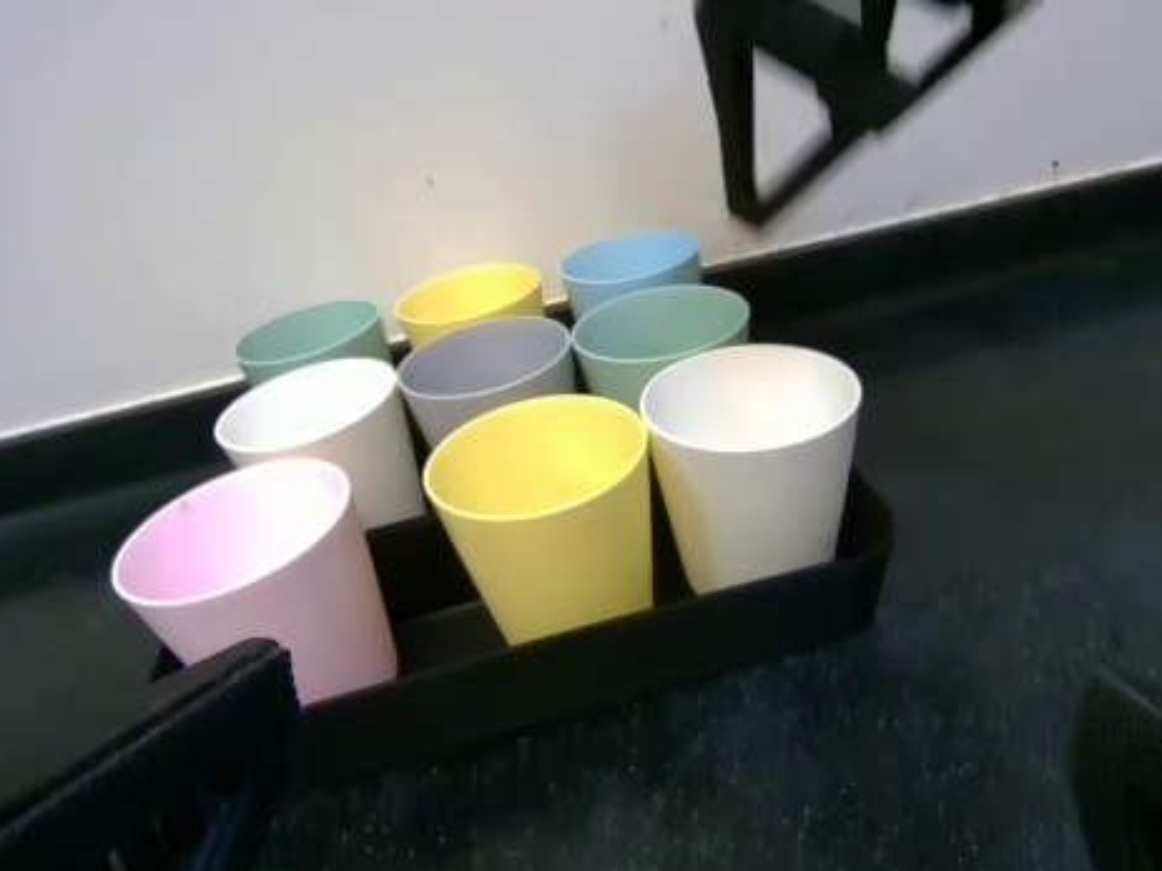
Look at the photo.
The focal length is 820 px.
- open gripper how much for the yellow cup located at (538, 485)?
- 6.6 centimeters
- Can you estimate how wide the white cup located at (749, 410) actually is?
- 6.6 centimeters
